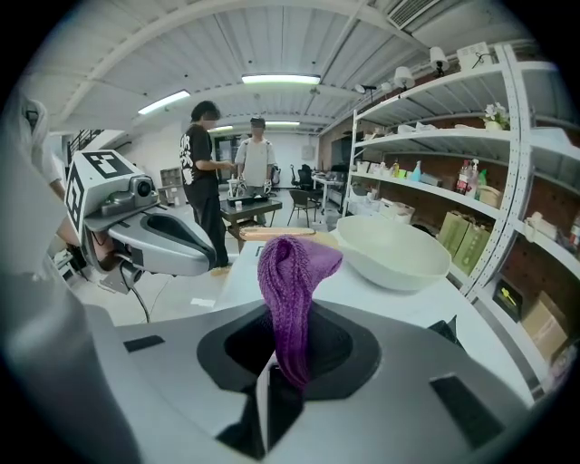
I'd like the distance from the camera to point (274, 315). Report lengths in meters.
0.08

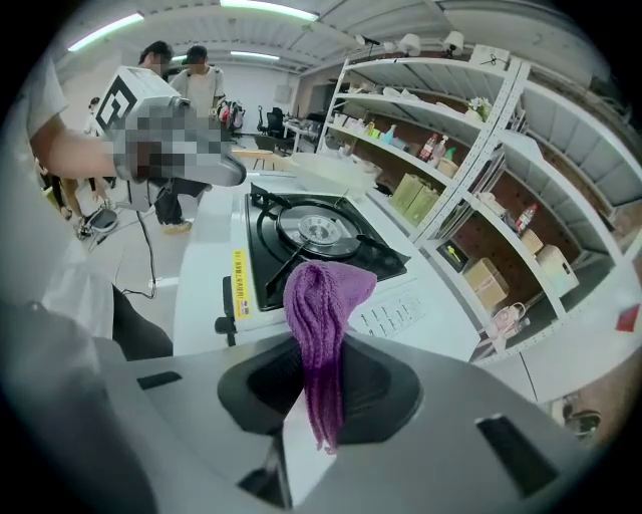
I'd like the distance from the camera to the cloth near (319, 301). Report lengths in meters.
0.09

